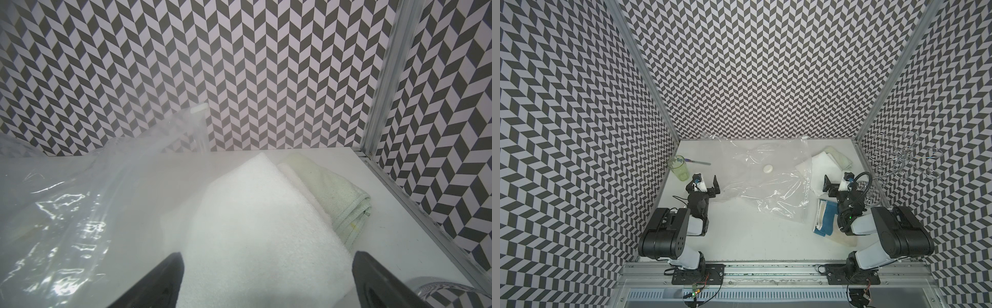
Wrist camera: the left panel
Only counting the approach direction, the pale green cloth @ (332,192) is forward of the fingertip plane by 0.176 m.
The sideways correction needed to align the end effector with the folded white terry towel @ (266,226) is 0.016 m to the right.
